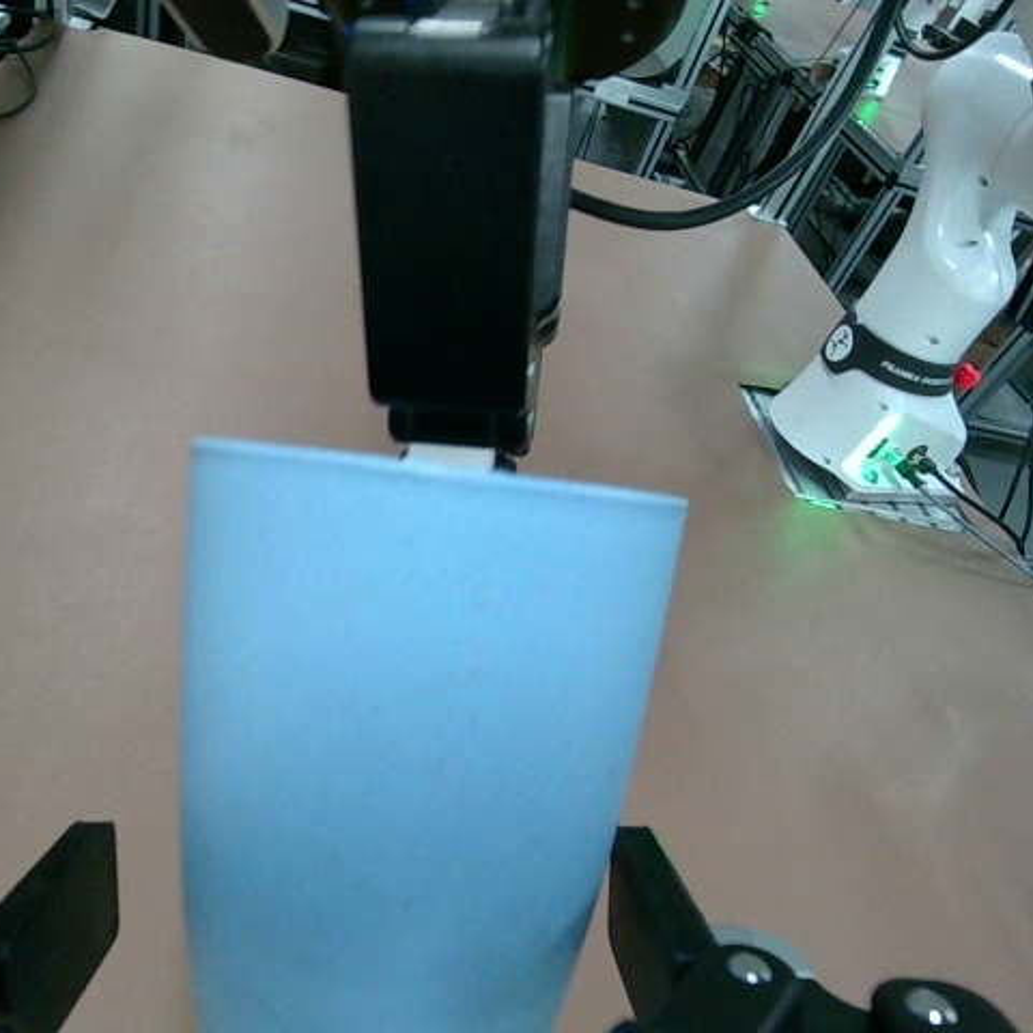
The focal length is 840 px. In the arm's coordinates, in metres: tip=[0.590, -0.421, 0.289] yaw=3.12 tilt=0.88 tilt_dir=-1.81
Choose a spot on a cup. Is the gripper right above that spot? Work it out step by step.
Cup: at (425, 732)
Spot straight below the gripper: (367, 841)
Gap right in the image ~ 0.000 m
Gap up in the image ~ -0.001 m
Image right, in the arm's axes = (cos(yaw), sin(yaw)) = (cos(3.12), sin(3.12)) = (-1.000, 0.022)
Image up, in the arm's axes = (-sin(yaw), cos(yaw)) = (-0.022, -1.000)
Move = gap right * image right + gap up * image up = 0.000 * (-1.000, 0.022) + (-0.001) * (-0.022, -1.000) = (0.000, 0.001) m
Target = tip + move = (0.590, -0.421) + (0.000, 0.001) = (0.590, -0.420) m
Length of the move = sqrt(0.000**2 + 0.001**2) = 0.001 m
Lined up (within 0.02 m)? 0.001 < 0.02, so yes
